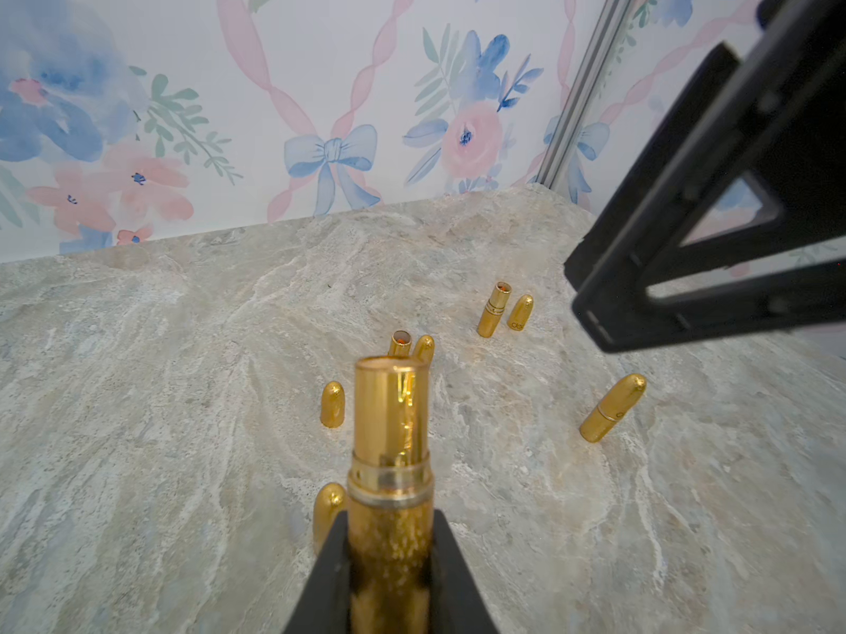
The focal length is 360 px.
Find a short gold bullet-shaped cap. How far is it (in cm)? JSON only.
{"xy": [625, 394], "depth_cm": 27.7}
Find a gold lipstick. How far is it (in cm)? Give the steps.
Position in the image: (392, 474)
Edge pixels: (348, 495), (432, 495)
Size in the image = 432 - 348 = 84 px
True size ≈ 1.7 cm
Distance from the camera = focal length · true size / size in the image = 360 · 1.7 / 84 = 7.3 cm
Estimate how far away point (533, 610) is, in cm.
21.8
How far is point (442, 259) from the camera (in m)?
0.489
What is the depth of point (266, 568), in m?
0.214
